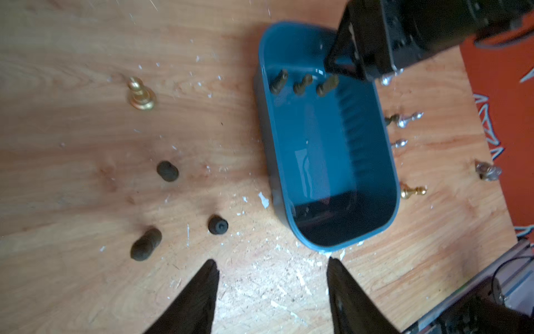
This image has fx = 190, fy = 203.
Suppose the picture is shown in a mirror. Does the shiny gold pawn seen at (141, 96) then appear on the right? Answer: Yes
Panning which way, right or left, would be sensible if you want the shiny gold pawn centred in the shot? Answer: Left
